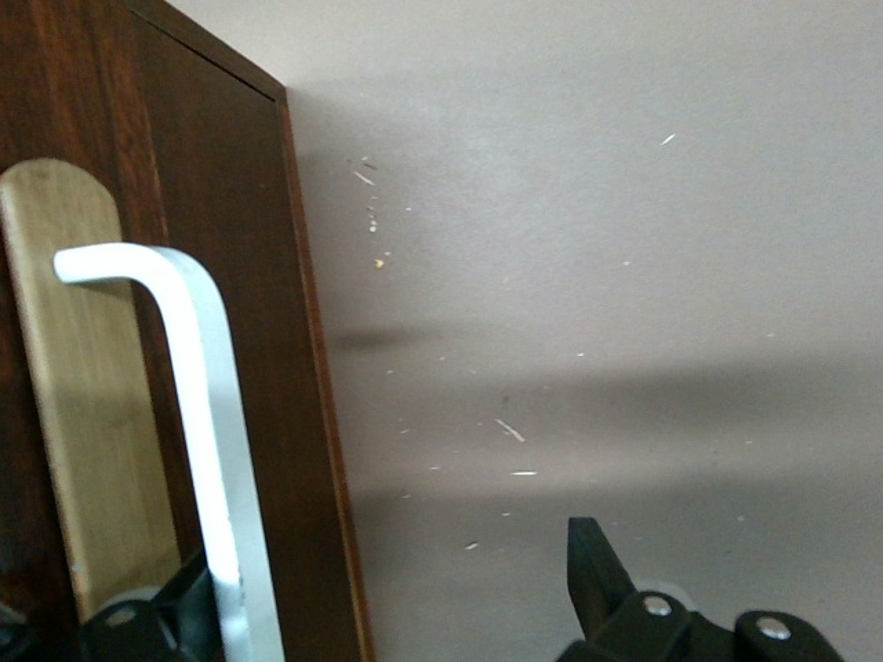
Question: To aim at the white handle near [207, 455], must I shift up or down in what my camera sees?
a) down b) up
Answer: b

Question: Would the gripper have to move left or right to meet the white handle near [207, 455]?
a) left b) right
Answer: a

